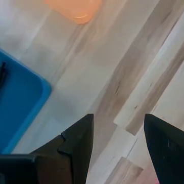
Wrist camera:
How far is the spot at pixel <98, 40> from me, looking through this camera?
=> 26.9 cm.
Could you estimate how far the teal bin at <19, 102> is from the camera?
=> 27.5 cm.
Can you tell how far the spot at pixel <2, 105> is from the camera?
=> 27.6 cm.
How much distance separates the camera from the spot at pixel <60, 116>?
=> 27.5 cm.
